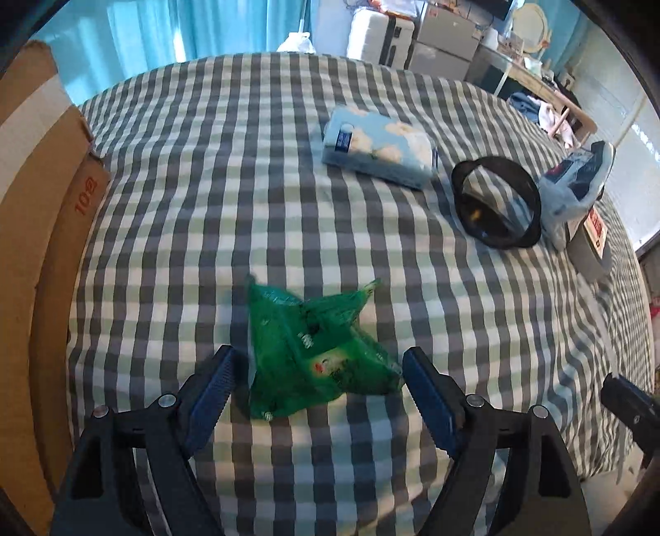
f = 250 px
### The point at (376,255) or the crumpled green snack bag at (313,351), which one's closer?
The crumpled green snack bag at (313,351).

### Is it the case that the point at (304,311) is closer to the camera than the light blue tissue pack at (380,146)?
Yep.

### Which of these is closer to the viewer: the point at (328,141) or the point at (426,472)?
The point at (426,472).

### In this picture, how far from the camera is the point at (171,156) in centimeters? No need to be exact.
14 centimeters.

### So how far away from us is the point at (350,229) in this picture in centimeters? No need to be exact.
14 centimeters.

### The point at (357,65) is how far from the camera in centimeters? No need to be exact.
18 centimeters.

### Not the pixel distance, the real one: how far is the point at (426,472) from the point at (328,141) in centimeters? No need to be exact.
19 centimeters.

